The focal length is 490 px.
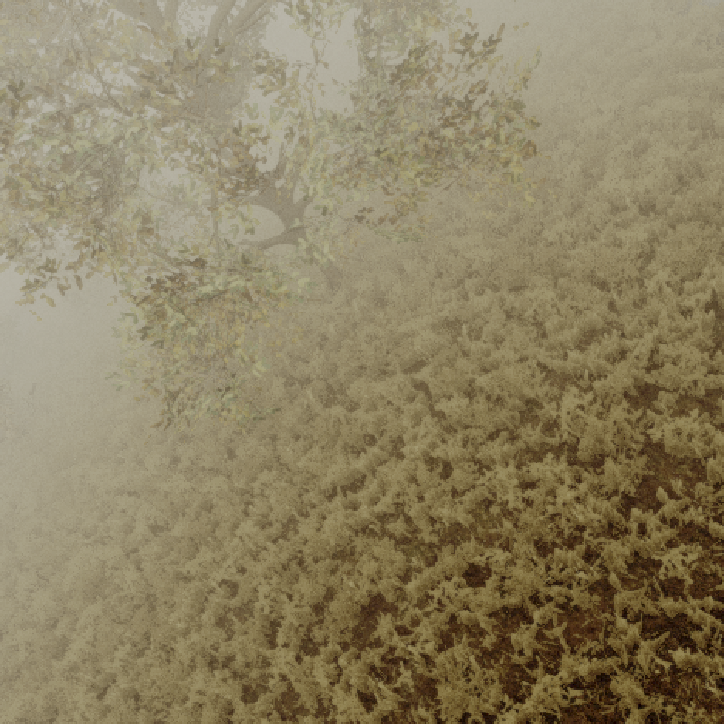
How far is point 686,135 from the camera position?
9.62 meters

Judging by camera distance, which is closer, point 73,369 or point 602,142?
point 602,142

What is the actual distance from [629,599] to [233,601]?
218 inches

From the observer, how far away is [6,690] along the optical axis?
8719mm

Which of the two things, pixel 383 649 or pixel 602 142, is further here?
pixel 602 142

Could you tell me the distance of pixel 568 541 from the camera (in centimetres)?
601

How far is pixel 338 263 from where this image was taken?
1304 cm

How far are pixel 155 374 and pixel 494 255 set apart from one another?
670 centimetres

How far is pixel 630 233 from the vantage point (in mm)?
8297

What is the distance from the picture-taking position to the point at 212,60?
6509 mm

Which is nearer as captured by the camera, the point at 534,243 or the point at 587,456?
the point at 587,456

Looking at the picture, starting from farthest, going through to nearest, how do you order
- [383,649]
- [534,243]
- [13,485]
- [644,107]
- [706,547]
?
[13,485]
[644,107]
[534,243]
[383,649]
[706,547]

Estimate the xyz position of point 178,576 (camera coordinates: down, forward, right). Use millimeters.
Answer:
(3916, 8713, -3353)

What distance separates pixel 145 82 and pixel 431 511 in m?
7.01

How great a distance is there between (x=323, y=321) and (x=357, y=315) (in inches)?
30.7

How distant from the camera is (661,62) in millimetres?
12102

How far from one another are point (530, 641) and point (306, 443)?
198 inches

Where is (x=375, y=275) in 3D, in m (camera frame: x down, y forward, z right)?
(-2.01, 11.74, 0.31)

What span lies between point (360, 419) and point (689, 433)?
4.73 m

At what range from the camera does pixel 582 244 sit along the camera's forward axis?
8876mm

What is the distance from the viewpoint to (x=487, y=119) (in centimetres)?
1382

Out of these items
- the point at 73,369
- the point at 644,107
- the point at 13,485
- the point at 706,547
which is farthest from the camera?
the point at 73,369

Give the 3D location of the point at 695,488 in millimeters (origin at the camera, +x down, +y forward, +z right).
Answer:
(1444, 5710, 3761)
